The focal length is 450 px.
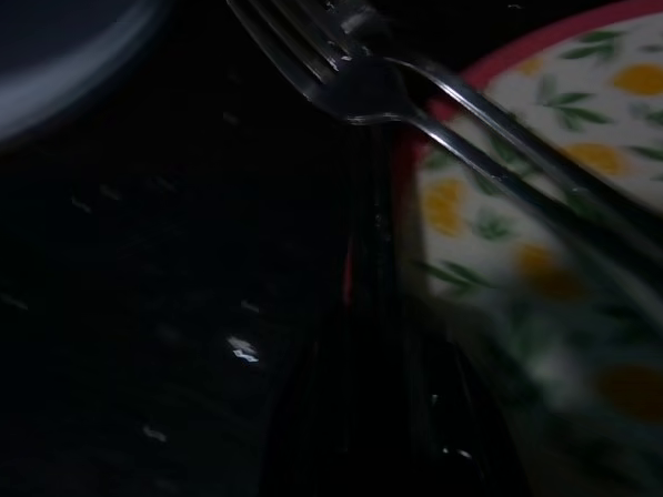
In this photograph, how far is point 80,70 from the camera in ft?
0.691

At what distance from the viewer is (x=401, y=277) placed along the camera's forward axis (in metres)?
0.116

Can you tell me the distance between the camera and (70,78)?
210 mm

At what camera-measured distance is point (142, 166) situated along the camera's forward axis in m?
0.189

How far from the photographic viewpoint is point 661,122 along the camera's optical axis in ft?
0.440

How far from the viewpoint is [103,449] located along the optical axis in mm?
130

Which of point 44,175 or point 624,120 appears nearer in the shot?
point 624,120

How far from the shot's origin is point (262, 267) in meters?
0.139

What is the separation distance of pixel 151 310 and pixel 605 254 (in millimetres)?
133

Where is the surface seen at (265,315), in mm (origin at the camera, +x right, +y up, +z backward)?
(-19, -19, -130)

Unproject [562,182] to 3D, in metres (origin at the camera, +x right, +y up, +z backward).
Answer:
(0.061, 0.018, -0.120)

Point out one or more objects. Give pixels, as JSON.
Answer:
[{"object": "fork", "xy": [358, 80]}]

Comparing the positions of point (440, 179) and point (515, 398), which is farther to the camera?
point (440, 179)

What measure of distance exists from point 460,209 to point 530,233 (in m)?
0.019

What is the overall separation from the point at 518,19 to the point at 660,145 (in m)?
0.082

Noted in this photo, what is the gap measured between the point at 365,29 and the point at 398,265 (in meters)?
0.085

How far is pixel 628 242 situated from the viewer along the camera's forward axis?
108 mm

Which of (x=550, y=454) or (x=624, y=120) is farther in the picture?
(x=624, y=120)
